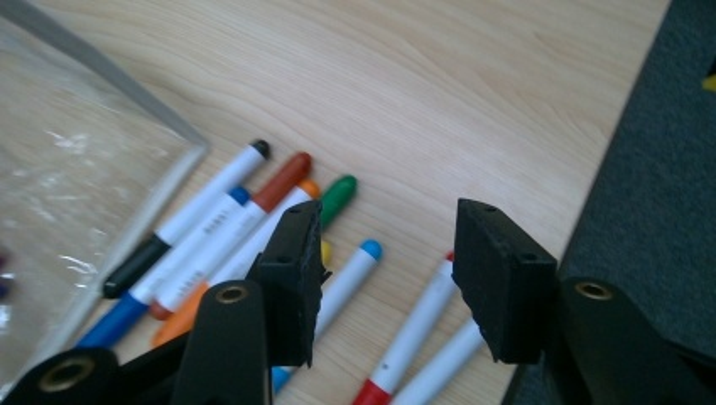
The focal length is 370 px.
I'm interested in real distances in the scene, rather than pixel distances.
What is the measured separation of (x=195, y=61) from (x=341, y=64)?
11.4 centimetres

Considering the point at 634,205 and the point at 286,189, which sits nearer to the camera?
the point at 286,189

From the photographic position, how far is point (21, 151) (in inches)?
10.25

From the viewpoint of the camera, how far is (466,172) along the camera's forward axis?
251mm

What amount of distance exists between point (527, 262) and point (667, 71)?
132.5 centimetres

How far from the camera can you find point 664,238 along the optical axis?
884mm

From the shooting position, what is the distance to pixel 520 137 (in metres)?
0.258

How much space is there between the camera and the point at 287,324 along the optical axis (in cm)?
7.5

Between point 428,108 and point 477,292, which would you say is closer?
point 477,292

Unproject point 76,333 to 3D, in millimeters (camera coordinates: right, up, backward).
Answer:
(-171, -80, -222)

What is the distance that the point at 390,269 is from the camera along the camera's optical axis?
0.764 ft

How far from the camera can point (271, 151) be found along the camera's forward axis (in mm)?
258

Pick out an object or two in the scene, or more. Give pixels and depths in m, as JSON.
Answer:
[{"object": "red-tipped marker", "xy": [414, 329], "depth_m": 0.213}]

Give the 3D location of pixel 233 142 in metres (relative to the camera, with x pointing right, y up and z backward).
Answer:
(-0.088, 0.043, -0.261)

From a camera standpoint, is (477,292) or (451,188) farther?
(451,188)

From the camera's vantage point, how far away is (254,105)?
27.0cm

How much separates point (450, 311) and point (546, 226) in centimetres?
8.5

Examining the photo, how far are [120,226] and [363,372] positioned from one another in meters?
0.183
